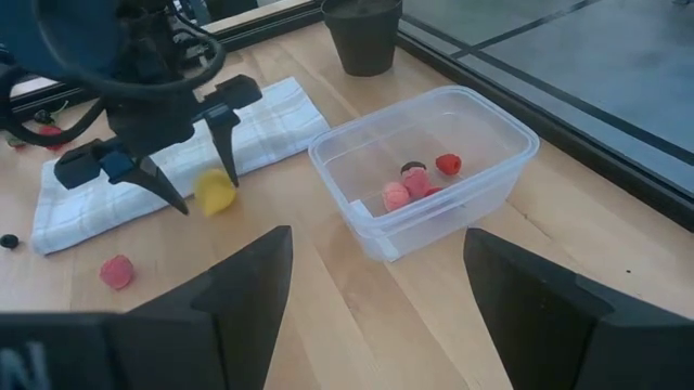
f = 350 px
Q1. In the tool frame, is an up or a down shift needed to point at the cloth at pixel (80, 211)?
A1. Down.

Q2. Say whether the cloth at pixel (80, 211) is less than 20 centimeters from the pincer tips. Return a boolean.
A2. False

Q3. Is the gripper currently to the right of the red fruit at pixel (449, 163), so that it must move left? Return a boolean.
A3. False

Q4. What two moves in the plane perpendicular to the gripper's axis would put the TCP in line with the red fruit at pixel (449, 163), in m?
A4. Right 0.099 meters, down 0.045 meters.

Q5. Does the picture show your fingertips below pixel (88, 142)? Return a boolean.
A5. True.

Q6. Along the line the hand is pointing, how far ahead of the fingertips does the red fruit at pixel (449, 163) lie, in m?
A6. 0.271 meters.

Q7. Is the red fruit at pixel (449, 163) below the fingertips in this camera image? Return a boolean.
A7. False.

